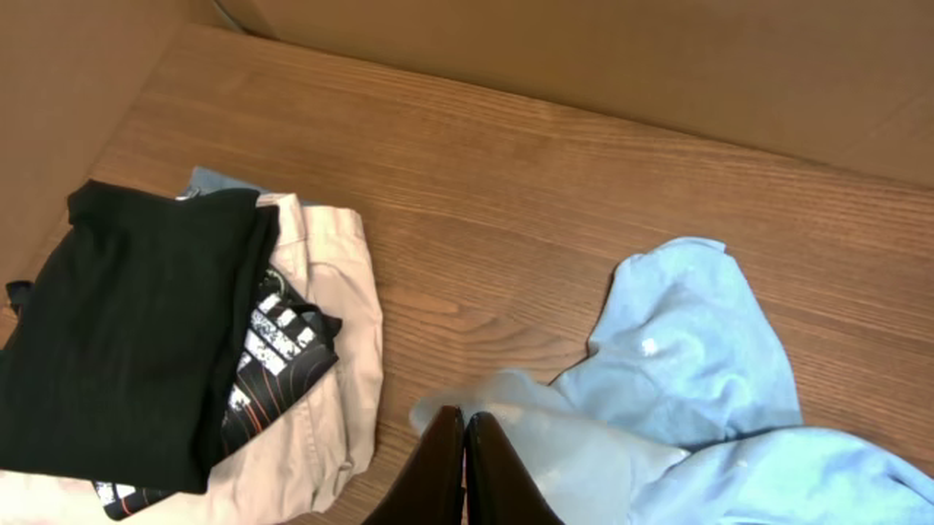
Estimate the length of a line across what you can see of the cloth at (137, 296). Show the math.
Real span: about 20.9 cm
Opposite edges: (91, 477), (163, 199)
Apparent span = sqrt((163 - 91)^2 + (477 - 199)^2) = 287 px
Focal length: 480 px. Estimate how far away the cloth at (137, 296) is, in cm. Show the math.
Depth = focal length * real span / apparent span = 480 * 20.9 / 287 = 35.0 cm
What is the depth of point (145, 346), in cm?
32.7
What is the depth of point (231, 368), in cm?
34.2
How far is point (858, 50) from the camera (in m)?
0.361
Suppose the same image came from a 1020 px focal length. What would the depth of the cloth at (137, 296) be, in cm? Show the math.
Depth = focal length * real span / apparent span = 1020 * 20.9 / 287 = 74.3 cm
